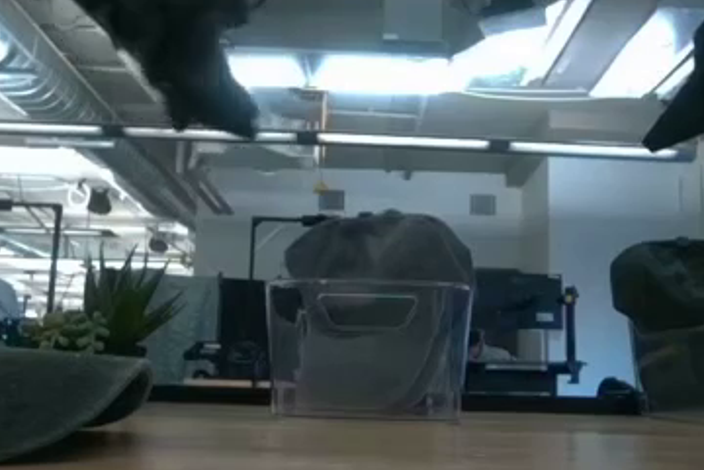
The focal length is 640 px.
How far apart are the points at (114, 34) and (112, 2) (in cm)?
2.4
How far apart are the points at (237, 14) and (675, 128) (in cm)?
37.7
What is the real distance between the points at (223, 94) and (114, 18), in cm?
10.8
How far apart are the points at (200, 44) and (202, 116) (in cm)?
6.5
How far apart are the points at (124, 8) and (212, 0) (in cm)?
6.9
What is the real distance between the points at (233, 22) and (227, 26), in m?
0.006
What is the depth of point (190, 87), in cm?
49.8
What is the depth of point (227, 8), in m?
0.54
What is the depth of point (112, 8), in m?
0.50
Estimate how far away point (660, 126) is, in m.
0.39
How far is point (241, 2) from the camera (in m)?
0.54
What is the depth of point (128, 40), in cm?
51.0
